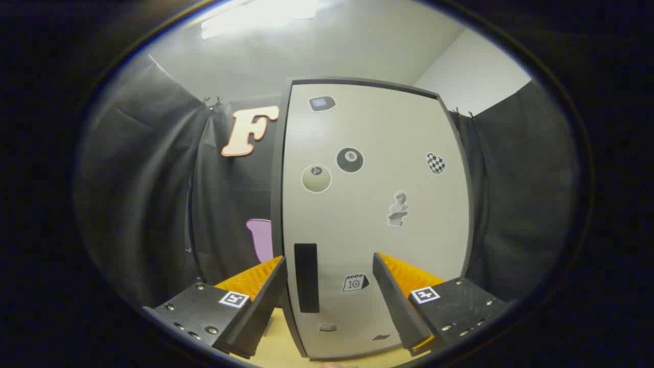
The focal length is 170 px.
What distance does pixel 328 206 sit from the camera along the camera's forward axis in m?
0.24

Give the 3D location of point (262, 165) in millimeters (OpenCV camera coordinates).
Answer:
(-309, -131, 704)

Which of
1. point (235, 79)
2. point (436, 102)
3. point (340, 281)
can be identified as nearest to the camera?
point (340, 281)

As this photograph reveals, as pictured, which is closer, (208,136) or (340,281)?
(340,281)

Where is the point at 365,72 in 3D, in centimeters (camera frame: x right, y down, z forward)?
(41.1, -163.7, 150.2)

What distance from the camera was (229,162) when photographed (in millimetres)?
699

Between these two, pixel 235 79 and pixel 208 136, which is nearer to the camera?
pixel 208 136

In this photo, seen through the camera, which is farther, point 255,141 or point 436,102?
point 255,141

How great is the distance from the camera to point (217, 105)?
775mm

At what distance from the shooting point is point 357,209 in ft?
0.79

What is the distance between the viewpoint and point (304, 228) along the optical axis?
0.759 feet

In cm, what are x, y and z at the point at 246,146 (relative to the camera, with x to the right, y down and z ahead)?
(-41.3, -24.4, 71.6)

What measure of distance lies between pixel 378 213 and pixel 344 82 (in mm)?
323

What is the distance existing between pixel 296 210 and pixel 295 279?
0.400 feet

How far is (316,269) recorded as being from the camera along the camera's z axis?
0.718ft

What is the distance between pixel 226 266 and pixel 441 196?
0.85m

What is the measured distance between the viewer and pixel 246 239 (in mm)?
631

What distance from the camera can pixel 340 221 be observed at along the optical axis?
0.24 m

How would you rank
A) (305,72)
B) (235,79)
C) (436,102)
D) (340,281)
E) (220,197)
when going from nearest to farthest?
(340,281)
(436,102)
(220,197)
(235,79)
(305,72)

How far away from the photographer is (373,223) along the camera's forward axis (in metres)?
0.24

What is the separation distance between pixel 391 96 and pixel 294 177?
11.29 inches

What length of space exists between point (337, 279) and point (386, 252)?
0.289 feet

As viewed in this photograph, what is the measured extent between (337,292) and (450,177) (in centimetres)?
30.8
